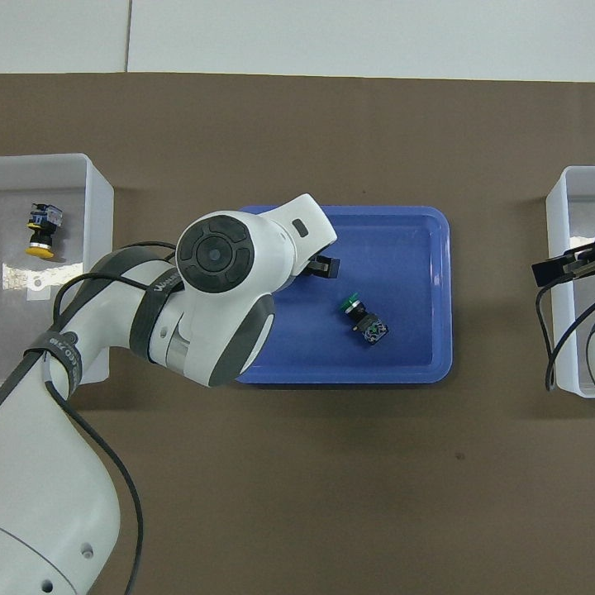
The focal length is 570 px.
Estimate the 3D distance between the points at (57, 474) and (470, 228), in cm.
67.1
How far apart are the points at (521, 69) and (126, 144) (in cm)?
65.3
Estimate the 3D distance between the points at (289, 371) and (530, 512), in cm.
41.6
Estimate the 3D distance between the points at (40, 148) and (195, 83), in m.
0.267
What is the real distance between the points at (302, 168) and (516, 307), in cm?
40.4
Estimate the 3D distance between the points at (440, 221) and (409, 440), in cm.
33.6
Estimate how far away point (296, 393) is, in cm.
85.9
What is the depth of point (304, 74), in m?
0.931
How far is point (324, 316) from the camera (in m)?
0.877
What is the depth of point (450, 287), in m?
0.870
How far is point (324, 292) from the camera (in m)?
0.885
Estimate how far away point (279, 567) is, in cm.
82.3
